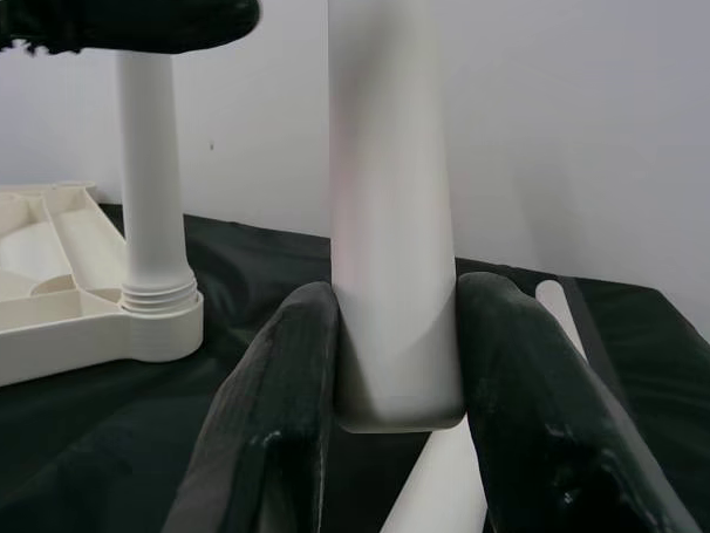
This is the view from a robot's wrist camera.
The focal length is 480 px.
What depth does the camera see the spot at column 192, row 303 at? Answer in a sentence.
In camera coordinates, the spot at column 192, row 303 has a depth of 0.328 m.
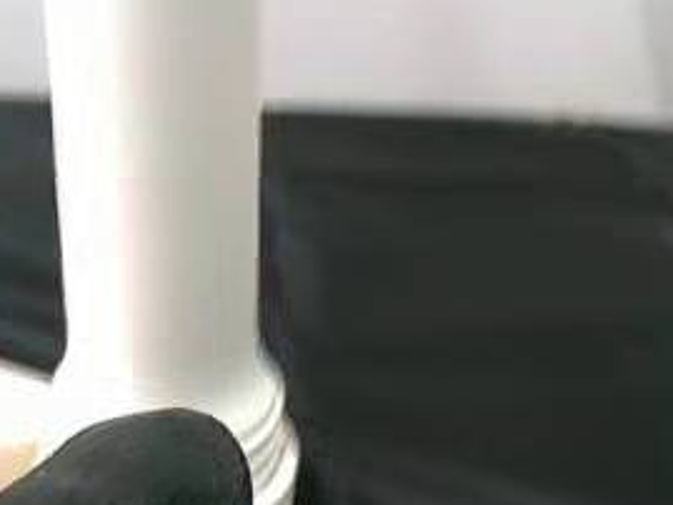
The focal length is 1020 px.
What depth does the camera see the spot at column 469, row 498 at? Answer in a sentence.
In camera coordinates, the spot at column 469, row 498 has a depth of 0.252 m.
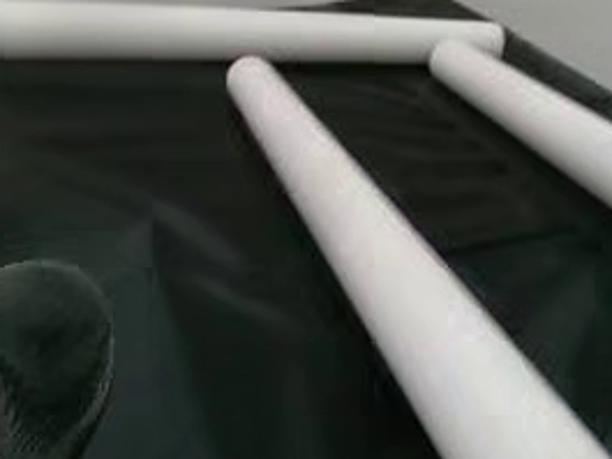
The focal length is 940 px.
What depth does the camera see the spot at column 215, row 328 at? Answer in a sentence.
In camera coordinates, the spot at column 215, row 328 has a depth of 0.324 m.
